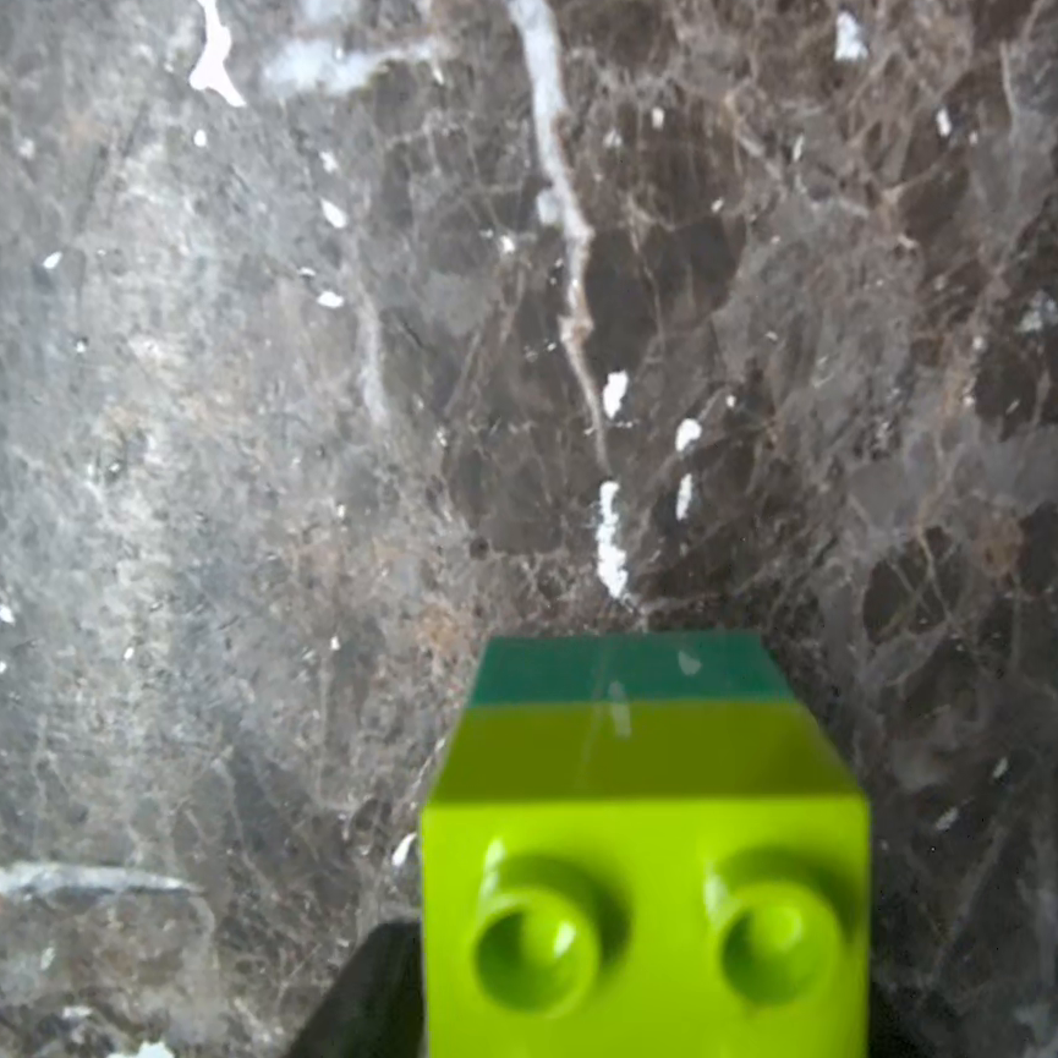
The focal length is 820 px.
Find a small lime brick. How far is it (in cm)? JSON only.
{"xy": [647, 822], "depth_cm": 5.8}
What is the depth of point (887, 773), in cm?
14.0
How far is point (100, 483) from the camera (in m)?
0.13
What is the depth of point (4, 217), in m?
0.12
